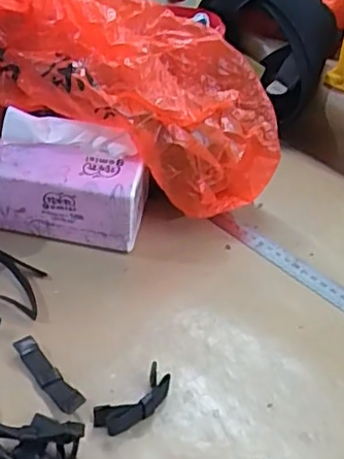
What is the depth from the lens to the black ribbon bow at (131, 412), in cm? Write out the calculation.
Edge pixels: (97, 427), (168, 373)
Real span across the view ≈ 6.2 cm
Span in pixels = √((168 − 97)² + (427 − 373)²) = 89 px
Focal length ≈ 590 px
Depth = focal length × real span ÷ span in pixels = 590 × 6.2 ÷ 89 = 41.1 cm
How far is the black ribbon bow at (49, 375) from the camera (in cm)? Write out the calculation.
Edge pixels: (17, 340), (77, 410)
Real span across the view ≈ 6.7 cm
Span in pixels = √((77 − 17)² + (410 − 340)²) = 92 px
Depth = focal length × real span ÷ span in pixels = 590 × 6.7 ÷ 92 = 43.0 cm
